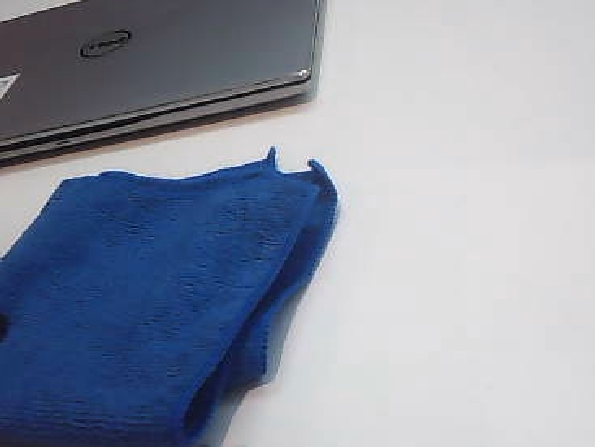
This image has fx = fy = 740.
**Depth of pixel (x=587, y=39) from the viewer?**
399mm

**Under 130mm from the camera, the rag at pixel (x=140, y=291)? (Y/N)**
N

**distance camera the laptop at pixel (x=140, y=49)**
517mm

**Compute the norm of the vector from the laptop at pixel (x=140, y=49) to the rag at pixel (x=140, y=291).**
263mm

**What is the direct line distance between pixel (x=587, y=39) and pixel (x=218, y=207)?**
225mm

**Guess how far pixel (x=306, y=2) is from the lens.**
504mm

